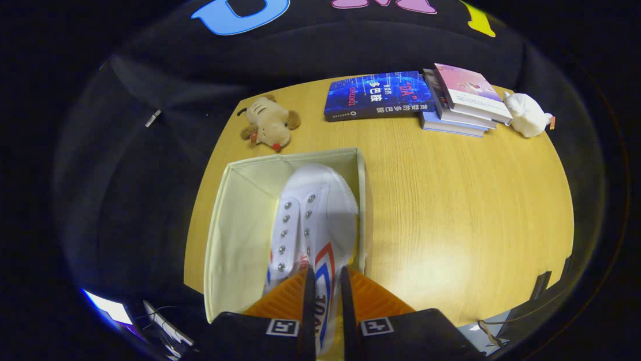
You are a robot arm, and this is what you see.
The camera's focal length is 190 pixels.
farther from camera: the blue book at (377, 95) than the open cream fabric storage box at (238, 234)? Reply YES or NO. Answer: YES
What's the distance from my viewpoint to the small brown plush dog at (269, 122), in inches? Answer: 18.3 in
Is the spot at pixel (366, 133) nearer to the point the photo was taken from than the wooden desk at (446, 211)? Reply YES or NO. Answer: NO
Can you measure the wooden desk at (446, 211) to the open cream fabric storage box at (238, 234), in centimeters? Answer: 36.6 cm
